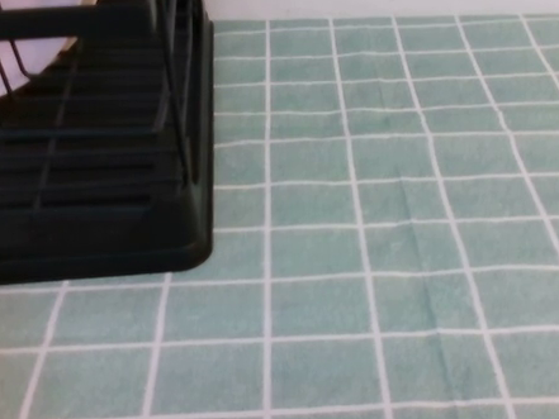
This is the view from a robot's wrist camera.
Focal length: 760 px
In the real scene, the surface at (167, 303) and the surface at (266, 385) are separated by 6.9 cm, point to point.
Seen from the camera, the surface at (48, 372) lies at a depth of 34.1 cm.
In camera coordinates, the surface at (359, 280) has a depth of 38.1 cm.
